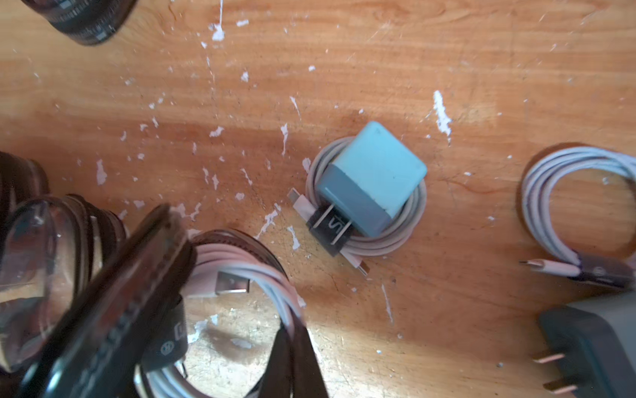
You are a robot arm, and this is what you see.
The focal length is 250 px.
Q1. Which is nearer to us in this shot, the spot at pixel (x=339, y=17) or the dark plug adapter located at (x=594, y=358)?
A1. the dark plug adapter located at (x=594, y=358)

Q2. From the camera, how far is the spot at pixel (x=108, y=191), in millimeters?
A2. 184 mm

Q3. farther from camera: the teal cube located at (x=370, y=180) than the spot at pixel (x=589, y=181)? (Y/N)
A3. N

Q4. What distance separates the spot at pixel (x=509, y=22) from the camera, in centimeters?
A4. 17.5 cm

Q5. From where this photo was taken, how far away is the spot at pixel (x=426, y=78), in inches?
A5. 6.9 in

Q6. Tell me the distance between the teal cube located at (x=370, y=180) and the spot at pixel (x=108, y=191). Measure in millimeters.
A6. 199 mm

